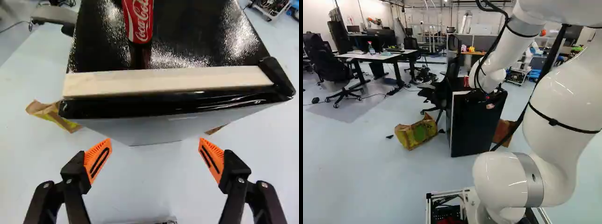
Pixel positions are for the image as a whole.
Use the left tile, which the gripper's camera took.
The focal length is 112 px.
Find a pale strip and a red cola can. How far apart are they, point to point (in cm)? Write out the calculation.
Pale strip: pixel (168, 80), depth ≈ 22.6 cm
Red cola can: pixel (139, 21), depth ≈ 21.7 cm
Gap across the image ≈ 13.0 cm
Depth gap = 22.6 - 21.7 = 0.9 cm
Total distance = √(gap across the image² + depth gap²) = √(13.0² + 0.9²) = 13.0 cm
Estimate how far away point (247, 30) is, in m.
0.296
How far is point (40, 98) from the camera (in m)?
1.027
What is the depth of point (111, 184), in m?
0.849
